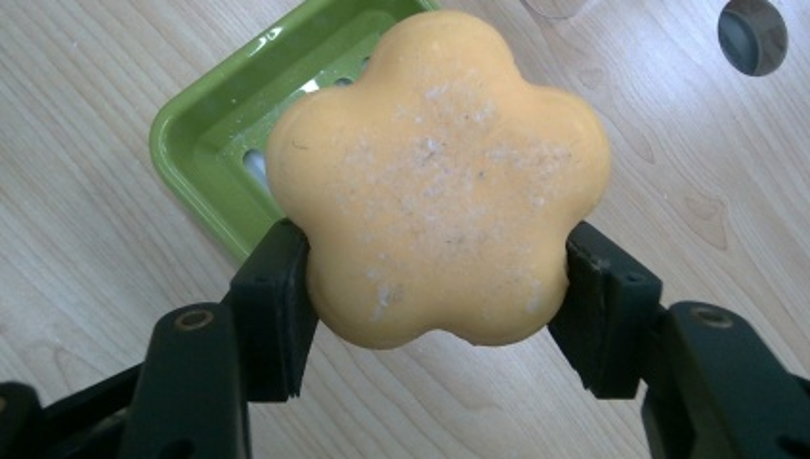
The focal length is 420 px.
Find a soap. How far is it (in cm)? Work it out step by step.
Location: (434, 180)
Edge pixels: (312, 297), (572, 96)
Size in the image = √((572 − 312)² + (297 − 96)²) = 329 px
Actual size ≈ 6.3 cm
Distance from the camera = focal length × actual size ÷ size in the image = 420 × 6.3 ÷ 329 = 8.0 cm
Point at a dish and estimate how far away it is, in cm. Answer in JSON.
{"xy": [214, 144], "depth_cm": 16.2}
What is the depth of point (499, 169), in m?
0.075
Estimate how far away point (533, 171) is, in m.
0.075
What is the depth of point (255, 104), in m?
0.163
